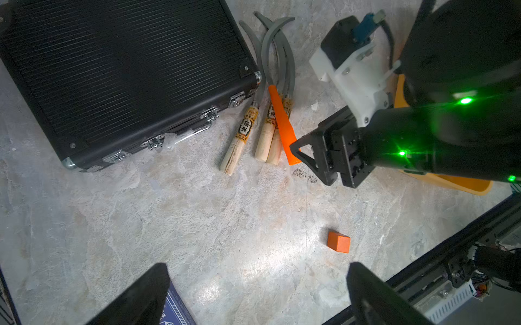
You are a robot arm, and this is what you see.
1. Does the black case at (121, 73) lie left or right of the jaws?
left
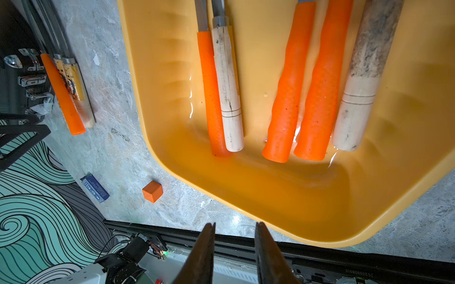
2. Does the yellow tray at (295, 209) lie left or right of the jaws?
right
